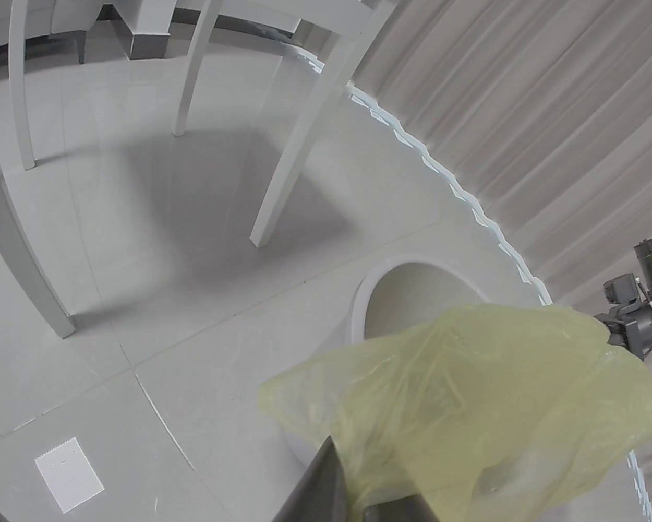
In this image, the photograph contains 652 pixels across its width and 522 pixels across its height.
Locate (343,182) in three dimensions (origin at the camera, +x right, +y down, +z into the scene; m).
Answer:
(0.051, -0.229, 0.777)

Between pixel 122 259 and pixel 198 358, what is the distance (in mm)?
193

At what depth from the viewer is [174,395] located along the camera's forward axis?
286 millimetres

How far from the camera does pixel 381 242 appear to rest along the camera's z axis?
67.8 centimetres

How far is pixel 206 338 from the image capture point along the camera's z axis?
0.350 m

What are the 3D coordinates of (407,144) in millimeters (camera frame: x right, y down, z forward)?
(434, -643, 1391)

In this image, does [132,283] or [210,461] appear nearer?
[210,461]

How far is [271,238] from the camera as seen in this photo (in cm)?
51.6

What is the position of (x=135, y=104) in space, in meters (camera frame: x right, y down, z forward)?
(-0.504, -0.425, 0.588)

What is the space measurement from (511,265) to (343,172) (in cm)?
93.1

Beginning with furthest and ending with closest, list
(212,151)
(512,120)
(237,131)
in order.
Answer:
1. (512,120)
2. (237,131)
3. (212,151)

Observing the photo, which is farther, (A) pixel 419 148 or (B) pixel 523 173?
(A) pixel 419 148

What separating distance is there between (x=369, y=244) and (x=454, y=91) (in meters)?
1.141

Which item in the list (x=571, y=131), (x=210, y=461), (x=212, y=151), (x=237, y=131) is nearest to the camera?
(x=210, y=461)

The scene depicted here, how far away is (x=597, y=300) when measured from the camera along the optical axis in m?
0.916

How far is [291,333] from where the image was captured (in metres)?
0.414

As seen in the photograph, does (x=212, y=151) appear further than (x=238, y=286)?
Yes

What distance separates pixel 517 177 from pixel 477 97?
1.451 ft

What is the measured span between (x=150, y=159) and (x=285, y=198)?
33.3cm

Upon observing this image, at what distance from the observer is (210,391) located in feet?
1.016

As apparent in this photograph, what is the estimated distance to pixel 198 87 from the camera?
2.544 feet

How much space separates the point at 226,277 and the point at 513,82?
1.463 meters

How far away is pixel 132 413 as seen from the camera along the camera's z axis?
0.249 metres
